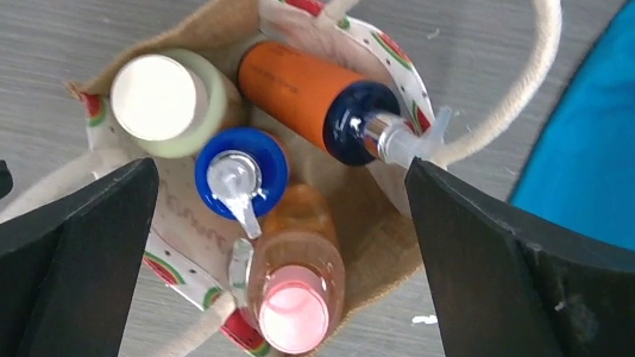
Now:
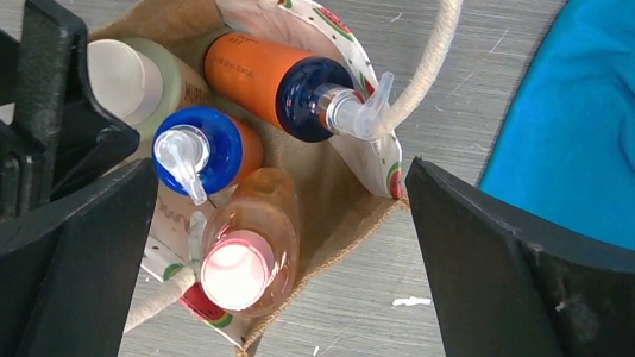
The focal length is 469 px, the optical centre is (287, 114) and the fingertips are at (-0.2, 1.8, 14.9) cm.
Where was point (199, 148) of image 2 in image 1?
[252, 177]
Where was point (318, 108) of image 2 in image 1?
[363, 133]
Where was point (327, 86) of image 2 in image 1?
[375, 111]
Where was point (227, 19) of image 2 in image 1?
[264, 27]
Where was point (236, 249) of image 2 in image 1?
[296, 293]
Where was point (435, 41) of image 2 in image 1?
[518, 92]
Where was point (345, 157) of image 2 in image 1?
[377, 177]
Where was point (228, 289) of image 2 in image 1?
[289, 334]
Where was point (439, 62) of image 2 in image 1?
[516, 112]
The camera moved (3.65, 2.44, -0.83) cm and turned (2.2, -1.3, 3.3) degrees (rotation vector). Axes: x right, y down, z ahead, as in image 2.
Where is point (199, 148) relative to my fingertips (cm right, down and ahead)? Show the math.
In image 1: (252, 177)
Lens distortion: small
With the camera's turn undone = (252, 177) rotated by (-2.2, 1.3, -3.3) degrees = (267, 197)
Shift in x = 267 - 199 = 68 px
Pixels from centre = 267 - 287 = -20 px
Depth = (focal length * move right - pixels from centre * move ahead) / shift = (469 * 3.65 - (-20) * (-0.83)) / 68 = (1711.85 - 16.6) / 68 = 1695.25 / 68 = 24.9 cm
Right of the camera = (x - centre x) * depth / focal length = (199 - 287) * 24.9 / 469 = -4.7 cm
Down from the camera = (y - centre y) * depth / focal length = (148 - 114) * 24.9 / 469 = 1.8 cm
From the fingertips = (right, down, depth) - fingertips = (-4.7, 1.8, 24.9) - (-0.2, 1.8, 14.9) = (-4.5, 0.0, 10.0) cm
Between the fingers? no
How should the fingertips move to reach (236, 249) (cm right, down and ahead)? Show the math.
In image 1: (296, 293)
Lens distortion: small
With the camera's turn undone = (296, 293) rotated by (-2.2, 1.3, -3.3) degrees = (318, 313)
Shift in x = 318 - 236 = 82 px
Pixels from centre = 318 - 287 = 31 px
Depth = (focal length * move right - pixels from centre * move ahead) / shift = (469 * 3.65 - 31 * (-0.83)) / 82 = (1711.85 - (-25.73)) / 82 = 1737.58 / 82 = 21.2 cm
Right of the camera = (x - centre x) * depth / focal length = (236 - 287) * 21.2 / 469 = -2.3 cm
Down from the camera = (y - centre y) * depth / focal length = (249 - 114) * 21.2 / 469 = 6.1 cm
From the fingertips = (right, down, depth) - fingertips = (-2.3, 6.1, 21.2) - (-0.2, 1.8, 14.9) = (-2.1, 4.3, 6.3) cm
Between the fingers? no
